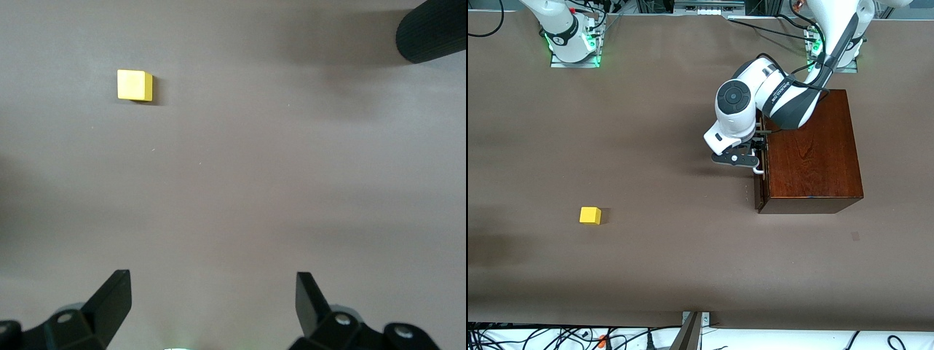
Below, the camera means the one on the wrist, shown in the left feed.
Camera distance of the small bright yellow cube at <135, 86>? Use cm. Answer in JSON. -> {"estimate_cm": 50.2}
The point at <15, 189> — depth? Use cm. Answer in JSON. -> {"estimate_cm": 59.7}
What is the distance between the camera and the point at <187, 303>? Use cm. Answer in JSON. -> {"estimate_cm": 63.8}
